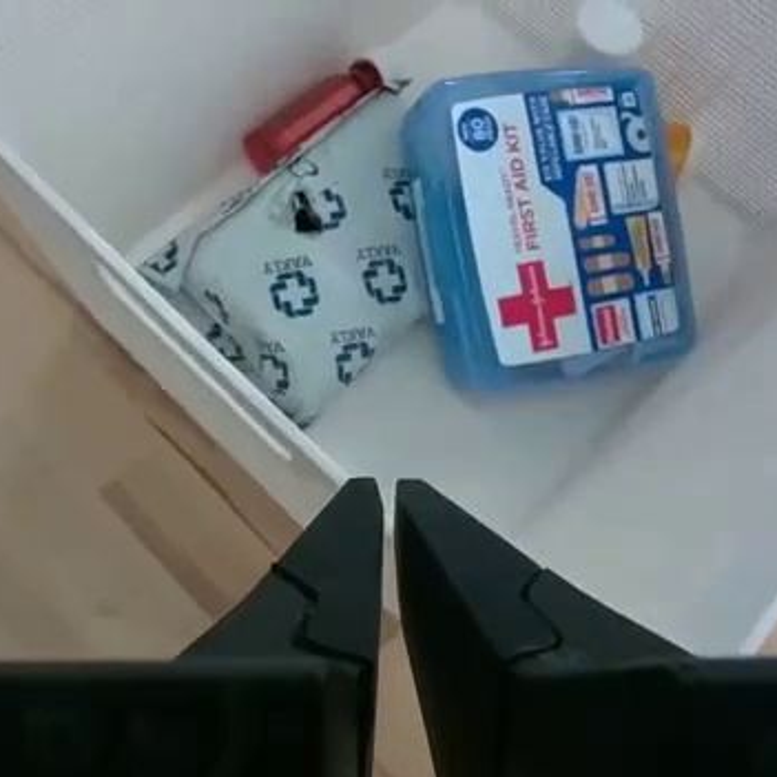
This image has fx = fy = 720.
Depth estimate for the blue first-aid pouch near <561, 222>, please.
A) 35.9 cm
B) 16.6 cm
A)

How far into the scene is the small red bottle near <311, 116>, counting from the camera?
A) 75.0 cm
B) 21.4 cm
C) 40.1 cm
C)

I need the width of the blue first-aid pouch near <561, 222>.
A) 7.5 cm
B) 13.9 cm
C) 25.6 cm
B)

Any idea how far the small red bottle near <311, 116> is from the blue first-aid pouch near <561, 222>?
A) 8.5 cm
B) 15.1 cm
B)

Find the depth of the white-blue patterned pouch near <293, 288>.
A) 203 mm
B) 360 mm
B)

